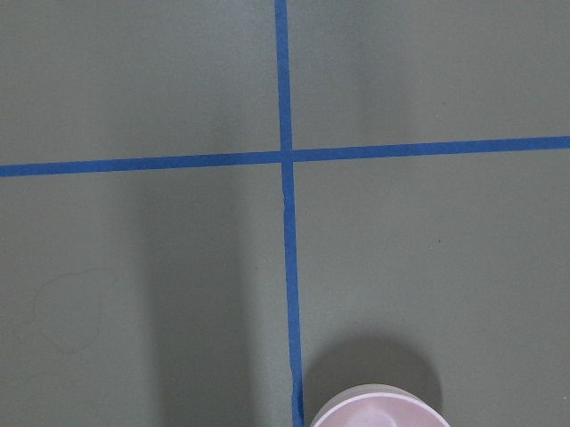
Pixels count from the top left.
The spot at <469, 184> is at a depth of 36 centimeters.
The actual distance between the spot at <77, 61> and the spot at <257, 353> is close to 31 centimeters.
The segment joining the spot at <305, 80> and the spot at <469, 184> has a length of 17 centimeters.
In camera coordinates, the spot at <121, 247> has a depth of 37 centimeters.
